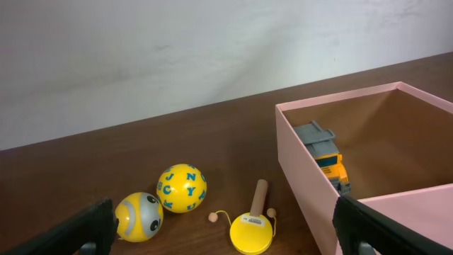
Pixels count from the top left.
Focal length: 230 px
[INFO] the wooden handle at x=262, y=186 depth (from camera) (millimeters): 314
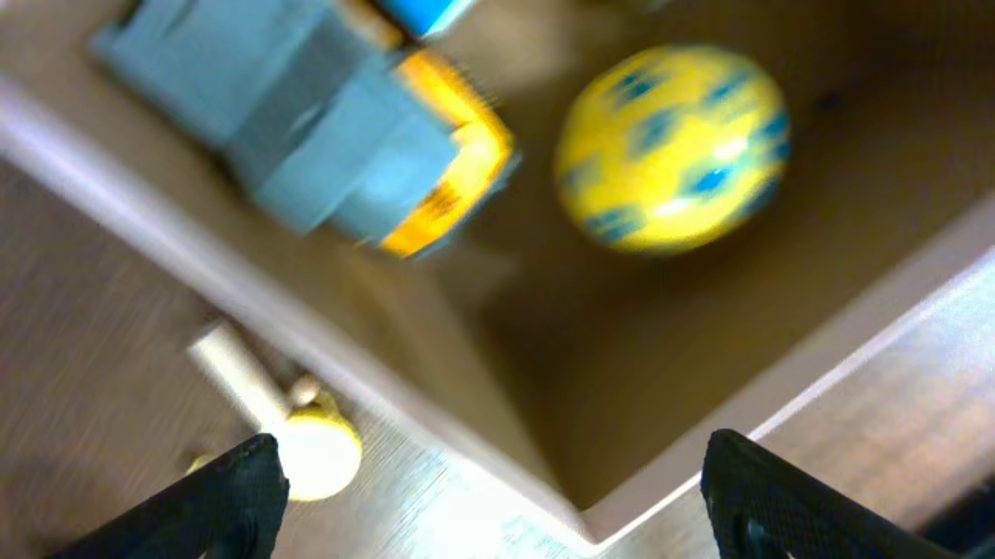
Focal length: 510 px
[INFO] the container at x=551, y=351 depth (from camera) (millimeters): 228
